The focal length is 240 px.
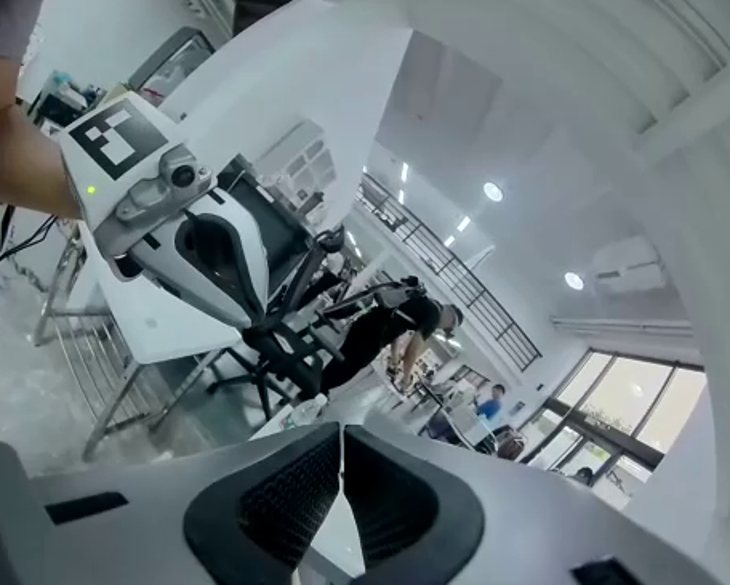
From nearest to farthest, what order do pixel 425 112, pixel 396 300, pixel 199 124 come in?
pixel 199 124 → pixel 396 300 → pixel 425 112

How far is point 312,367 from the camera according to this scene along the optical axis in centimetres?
150.1

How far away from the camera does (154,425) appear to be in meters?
0.93

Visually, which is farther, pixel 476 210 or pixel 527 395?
pixel 476 210

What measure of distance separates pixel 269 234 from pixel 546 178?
6491 millimetres

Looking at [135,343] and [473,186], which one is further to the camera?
[473,186]

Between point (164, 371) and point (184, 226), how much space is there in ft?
4.48

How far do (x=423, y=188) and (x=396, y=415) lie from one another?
6387mm

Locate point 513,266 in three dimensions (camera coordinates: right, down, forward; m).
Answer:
(4.445, -0.788, 6.749)

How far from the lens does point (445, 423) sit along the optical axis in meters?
2.87

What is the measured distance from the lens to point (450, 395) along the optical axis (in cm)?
394.8

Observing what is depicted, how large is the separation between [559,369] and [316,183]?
23.485 feet

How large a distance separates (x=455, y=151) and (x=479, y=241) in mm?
2688

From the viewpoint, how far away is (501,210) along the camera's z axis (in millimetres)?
6112

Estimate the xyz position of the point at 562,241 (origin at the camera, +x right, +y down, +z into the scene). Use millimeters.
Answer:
(5137, -1354, 5369)

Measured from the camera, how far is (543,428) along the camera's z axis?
4531mm

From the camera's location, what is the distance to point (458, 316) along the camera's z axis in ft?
6.49

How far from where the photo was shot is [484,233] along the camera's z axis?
6.85 metres

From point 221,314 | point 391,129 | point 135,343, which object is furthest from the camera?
point 391,129

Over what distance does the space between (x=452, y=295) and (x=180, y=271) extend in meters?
6.66

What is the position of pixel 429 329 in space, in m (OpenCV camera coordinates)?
(0.485, 0.272, 1.774)

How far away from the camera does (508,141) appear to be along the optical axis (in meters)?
4.93

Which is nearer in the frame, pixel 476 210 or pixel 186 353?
pixel 186 353
